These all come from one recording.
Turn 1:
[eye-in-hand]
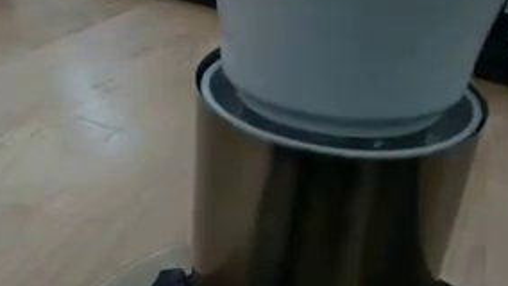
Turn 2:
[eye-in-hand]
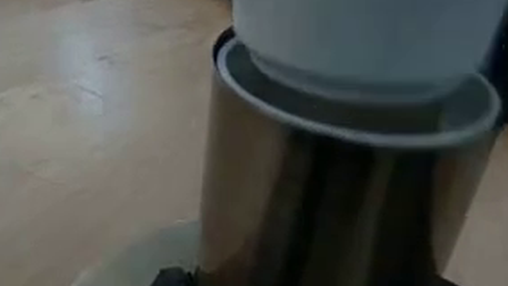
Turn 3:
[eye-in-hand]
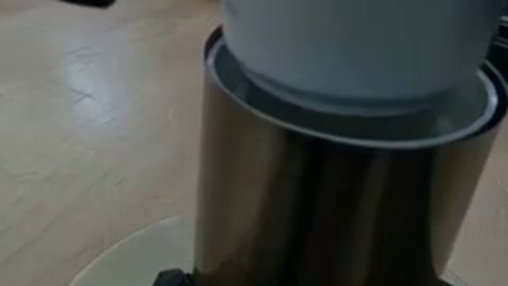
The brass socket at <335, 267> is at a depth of seventy-seven millimetres.
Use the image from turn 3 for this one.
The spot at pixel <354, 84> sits seventy millimetres from the camera.
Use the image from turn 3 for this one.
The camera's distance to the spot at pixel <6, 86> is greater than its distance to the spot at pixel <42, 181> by forty-six millimetres.
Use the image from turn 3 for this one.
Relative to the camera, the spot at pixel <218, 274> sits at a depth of eighty-seven millimetres.
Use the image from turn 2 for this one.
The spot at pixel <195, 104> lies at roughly two hundred fifty millimetres from the camera.
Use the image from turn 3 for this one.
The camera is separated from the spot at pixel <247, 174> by seventy-five millimetres.
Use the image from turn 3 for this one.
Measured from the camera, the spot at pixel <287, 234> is seventy-six millimetres away.
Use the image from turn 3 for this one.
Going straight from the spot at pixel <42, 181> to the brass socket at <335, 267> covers one hundred twenty-nine millimetres.
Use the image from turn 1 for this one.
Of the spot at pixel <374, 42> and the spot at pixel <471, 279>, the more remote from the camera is the spot at pixel <471, 279>.
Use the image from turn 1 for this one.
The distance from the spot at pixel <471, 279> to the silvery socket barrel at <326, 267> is one hundred twenty-one millimetres.
